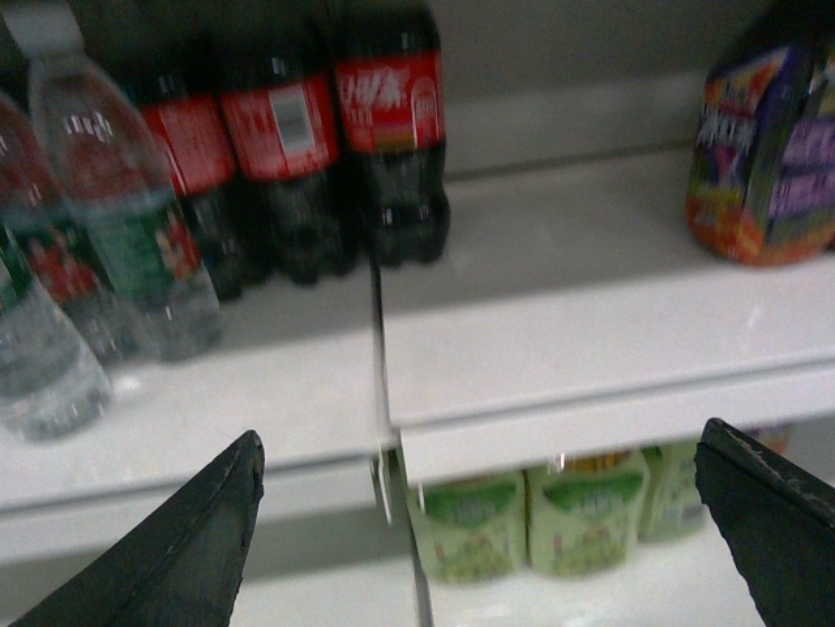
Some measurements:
<question>What's the fingertip-to-target distance if the target is the teal snack bag at [467, 525]? (Unit: cm) Format: JSON</question>
<answer>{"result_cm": 36.1}</answer>
